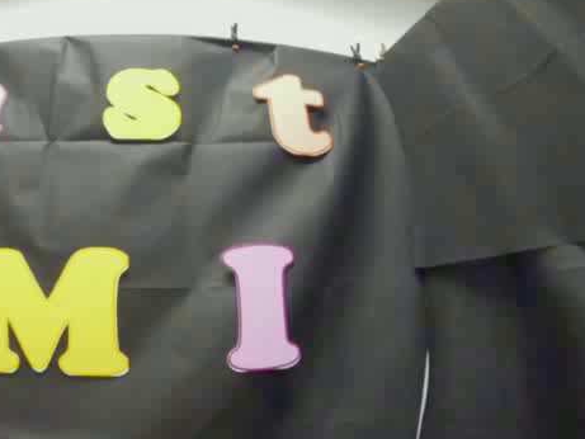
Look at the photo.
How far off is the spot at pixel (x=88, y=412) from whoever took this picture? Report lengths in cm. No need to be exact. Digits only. 64
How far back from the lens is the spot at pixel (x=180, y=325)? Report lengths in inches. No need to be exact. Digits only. 31
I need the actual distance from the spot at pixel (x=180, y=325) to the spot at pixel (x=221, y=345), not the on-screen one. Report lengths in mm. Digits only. 98
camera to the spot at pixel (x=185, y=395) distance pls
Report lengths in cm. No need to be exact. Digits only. 72
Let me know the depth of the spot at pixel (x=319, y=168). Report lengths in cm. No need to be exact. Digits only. 105
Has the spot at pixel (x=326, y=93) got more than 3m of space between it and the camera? no
